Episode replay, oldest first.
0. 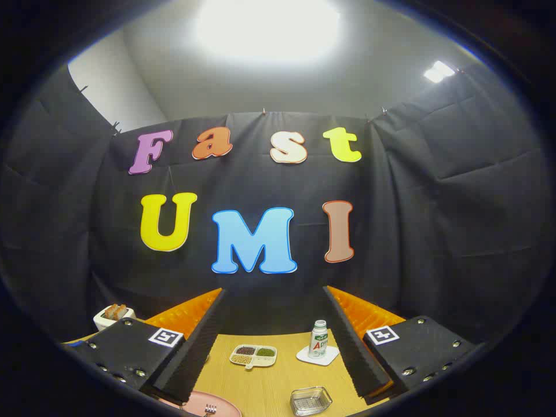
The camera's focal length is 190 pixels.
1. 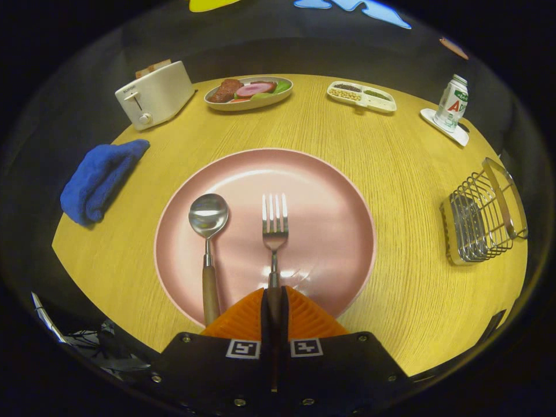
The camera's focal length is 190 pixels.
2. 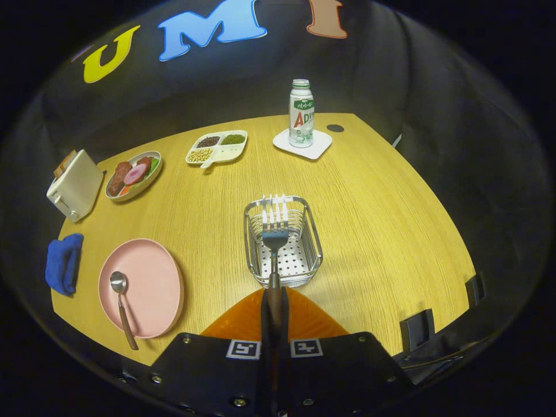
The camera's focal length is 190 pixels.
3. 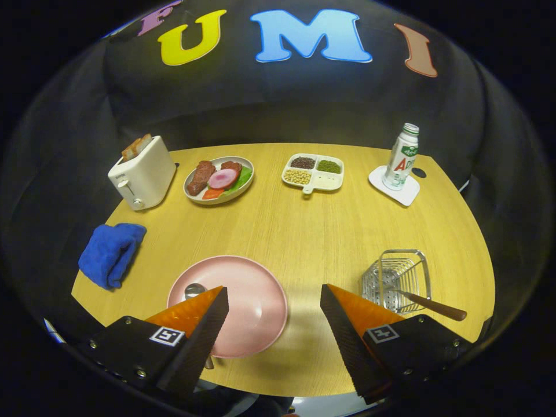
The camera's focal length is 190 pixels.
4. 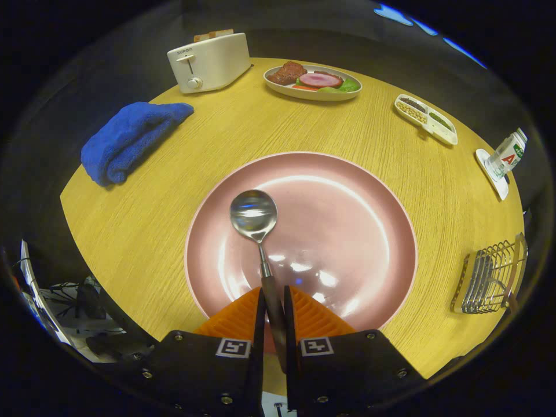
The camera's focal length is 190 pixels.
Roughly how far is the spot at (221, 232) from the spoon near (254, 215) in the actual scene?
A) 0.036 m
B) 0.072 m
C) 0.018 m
A
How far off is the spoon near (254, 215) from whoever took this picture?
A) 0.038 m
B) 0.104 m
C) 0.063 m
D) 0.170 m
D
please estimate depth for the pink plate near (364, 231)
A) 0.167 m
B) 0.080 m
A
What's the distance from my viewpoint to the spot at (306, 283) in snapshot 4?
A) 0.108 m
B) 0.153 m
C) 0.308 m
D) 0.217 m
B
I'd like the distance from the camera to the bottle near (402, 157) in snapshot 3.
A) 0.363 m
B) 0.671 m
A
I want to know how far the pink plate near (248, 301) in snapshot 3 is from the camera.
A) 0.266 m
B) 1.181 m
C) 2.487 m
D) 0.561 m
A
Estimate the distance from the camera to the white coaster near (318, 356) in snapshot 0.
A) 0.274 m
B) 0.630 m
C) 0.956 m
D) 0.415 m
D
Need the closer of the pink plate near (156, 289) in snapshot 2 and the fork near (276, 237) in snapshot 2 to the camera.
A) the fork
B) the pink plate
A
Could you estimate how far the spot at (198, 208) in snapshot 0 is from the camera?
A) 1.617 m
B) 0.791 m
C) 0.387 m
B
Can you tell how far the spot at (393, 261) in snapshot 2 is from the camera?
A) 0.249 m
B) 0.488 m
A
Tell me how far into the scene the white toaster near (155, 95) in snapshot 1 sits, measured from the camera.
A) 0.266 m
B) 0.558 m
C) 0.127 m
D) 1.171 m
A
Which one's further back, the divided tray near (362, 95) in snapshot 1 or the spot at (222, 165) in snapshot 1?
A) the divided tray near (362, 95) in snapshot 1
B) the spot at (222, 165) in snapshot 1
A
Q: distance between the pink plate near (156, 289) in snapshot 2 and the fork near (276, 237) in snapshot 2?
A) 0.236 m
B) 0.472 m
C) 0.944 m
A
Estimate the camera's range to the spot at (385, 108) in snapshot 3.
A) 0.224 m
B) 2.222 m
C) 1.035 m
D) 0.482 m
D
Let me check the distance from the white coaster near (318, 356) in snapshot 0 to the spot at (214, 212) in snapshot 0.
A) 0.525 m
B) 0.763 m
B
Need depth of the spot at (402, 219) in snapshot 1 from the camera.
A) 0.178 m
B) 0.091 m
A
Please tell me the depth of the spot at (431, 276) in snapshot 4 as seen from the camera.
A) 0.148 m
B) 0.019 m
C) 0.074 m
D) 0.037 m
A
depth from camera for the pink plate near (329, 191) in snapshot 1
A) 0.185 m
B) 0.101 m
A
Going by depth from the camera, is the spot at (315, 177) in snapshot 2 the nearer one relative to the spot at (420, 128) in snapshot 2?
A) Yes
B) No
A
